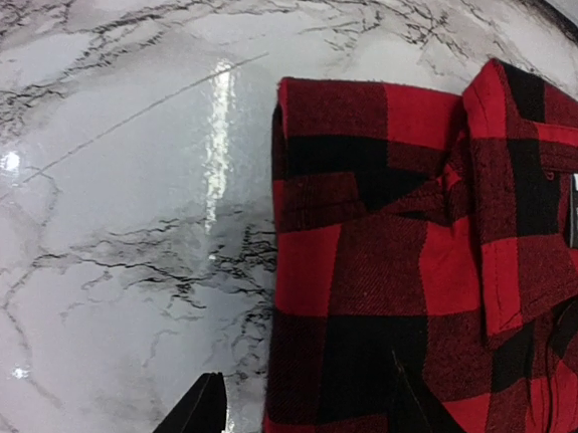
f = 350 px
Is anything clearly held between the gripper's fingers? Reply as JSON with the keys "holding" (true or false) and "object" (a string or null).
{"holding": false, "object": null}
Which one is less deep in the scene, pixel (537, 16) or pixel (114, 335)?
Pixel (114, 335)
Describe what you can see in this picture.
A red and black checked piece of fabric lies folded on a white surface with dark marble-like veins. Bright reflections show on the shiny surface to the left. Two dark gripper fingertips reach in from the bottom edge.
In this picture, how far from the camera is the plaid shirt @ (421, 276), in millimeters?
Around 114mm
From this vantage point, how far off is pixel (507, 127), in millimeters?
Around 114mm
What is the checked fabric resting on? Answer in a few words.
a white marble-patterned surface
